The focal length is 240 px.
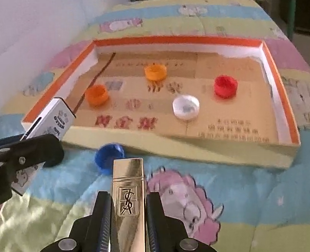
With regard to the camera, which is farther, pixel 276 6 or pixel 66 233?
pixel 276 6

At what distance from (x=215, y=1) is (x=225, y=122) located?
574mm

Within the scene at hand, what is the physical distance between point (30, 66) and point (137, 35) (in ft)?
0.769

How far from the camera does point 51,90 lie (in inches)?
11.98

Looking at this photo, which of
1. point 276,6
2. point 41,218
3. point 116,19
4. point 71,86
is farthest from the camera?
point 276,6

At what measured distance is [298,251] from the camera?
0.480 feet

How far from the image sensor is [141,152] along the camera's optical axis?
0.771ft

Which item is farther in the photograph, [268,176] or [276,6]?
[276,6]

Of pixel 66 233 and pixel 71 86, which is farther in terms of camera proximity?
pixel 71 86

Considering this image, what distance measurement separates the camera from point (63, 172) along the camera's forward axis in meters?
0.231

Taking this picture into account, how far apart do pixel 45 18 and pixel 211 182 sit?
1.574ft

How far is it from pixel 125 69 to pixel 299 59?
31.1 cm

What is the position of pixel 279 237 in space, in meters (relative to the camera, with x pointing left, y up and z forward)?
(-0.104, -0.089, 0.159)

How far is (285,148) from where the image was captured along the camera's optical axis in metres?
0.189

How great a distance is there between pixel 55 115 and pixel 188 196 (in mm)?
129

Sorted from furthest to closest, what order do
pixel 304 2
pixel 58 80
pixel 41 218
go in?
1. pixel 304 2
2. pixel 58 80
3. pixel 41 218

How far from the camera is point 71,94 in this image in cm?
33.7

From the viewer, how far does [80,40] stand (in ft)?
1.701

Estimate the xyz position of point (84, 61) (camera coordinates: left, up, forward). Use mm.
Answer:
(118, 111, 381)

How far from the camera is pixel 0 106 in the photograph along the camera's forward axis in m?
0.344

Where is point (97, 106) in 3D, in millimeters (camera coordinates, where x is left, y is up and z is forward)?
(75, 25, 305)

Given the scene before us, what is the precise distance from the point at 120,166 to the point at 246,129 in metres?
0.166

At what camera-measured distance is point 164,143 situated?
21.9 centimetres
